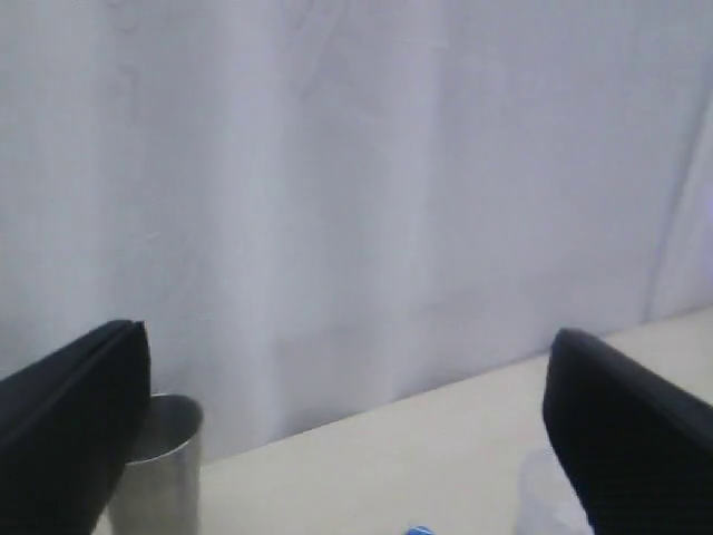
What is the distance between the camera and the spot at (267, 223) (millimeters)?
573mm
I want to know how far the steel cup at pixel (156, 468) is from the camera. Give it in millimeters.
421mm
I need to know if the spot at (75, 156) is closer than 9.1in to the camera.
no
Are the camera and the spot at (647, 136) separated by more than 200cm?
no
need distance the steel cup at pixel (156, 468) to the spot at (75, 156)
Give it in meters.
0.267m
